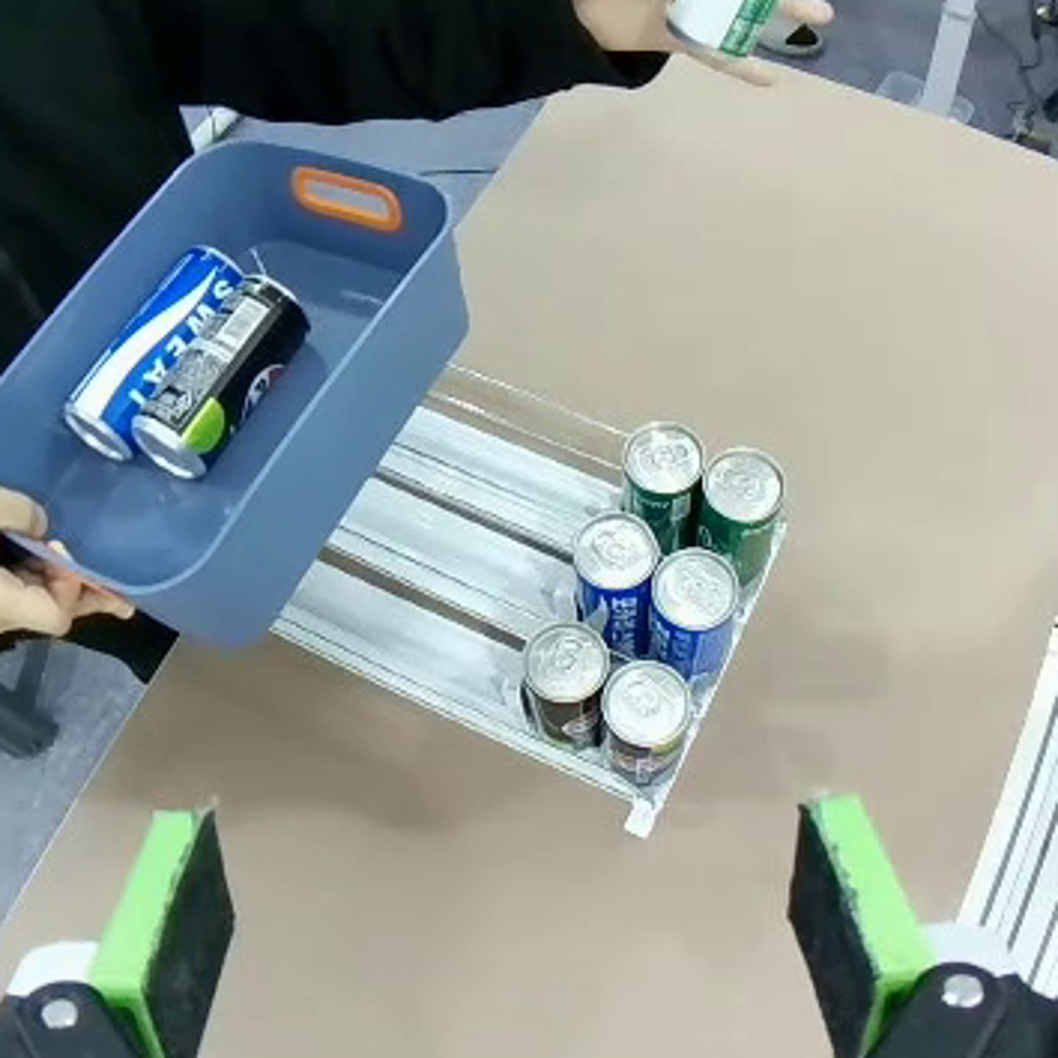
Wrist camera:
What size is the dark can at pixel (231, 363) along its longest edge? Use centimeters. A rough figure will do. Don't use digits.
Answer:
thirteen centimetres
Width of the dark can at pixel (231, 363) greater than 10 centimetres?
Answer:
no
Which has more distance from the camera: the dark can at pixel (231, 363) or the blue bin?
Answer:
the dark can
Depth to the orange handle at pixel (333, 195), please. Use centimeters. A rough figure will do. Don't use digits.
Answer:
sixty-six centimetres
